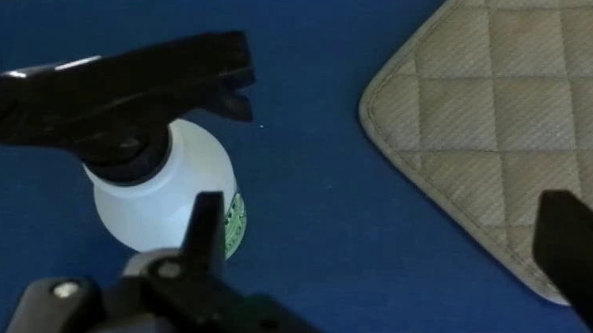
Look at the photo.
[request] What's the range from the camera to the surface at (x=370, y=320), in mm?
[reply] 388
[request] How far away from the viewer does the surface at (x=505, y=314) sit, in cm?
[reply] 38.9
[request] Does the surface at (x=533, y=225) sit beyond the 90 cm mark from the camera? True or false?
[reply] false
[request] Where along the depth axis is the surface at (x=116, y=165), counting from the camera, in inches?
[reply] 7.7
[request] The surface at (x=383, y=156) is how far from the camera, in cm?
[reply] 41.4
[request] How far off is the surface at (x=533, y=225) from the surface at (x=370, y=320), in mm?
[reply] 126
